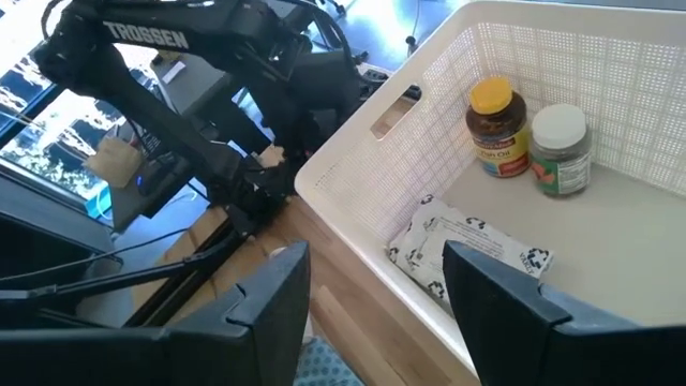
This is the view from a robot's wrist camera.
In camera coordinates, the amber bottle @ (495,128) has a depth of 42 cm.
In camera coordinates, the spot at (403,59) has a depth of 227 cm.
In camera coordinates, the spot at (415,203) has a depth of 50 cm.
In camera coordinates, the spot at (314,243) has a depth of 61 cm.
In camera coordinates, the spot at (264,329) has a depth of 6 cm.
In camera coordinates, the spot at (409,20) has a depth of 250 cm.
